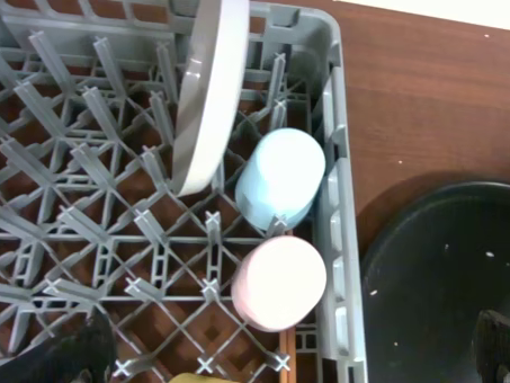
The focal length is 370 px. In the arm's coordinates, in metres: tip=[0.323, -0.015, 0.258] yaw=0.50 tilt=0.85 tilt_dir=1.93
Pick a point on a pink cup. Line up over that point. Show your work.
Pink cup: at (279, 282)
Spot straight below the gripper: (250, 343)
Offset right in the picture ~ 0.014 m
Offset up in the picture ~ 0.039 m
Picture right, in the arm's axes = (cos(yaw), sin(yaw)) = (cos(0.50), sin(0.50)) = (0.878, 0.479)
Picture up, in the arm's axes = (-sin(yaw), cos(yaw)) = (-0.479, 0.878)
Move = offset right * picture right + offset up * picture up = 0.014 * (0.878, 0.479) + 0.039 * (-0.479, 0.878) = (-0.006, 0.041) m
New position = tip + move = (0.323, -0.015) + (-0.006, 0.041) = (0.317, 0.026) m
Length of the move = sqrt((-0.006)**2 + 0.041**2) = 0.041 m
Lined up already (within 0.02 m)? 0.041 >= 0.02, so no
